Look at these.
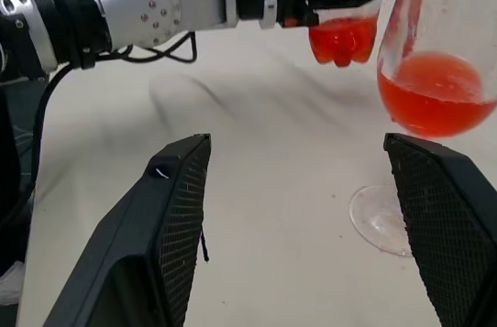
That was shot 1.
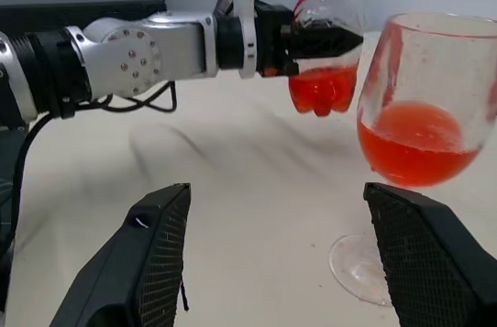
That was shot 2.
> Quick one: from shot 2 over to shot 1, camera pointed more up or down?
down
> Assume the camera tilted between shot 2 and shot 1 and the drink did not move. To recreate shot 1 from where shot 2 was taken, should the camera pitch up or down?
down
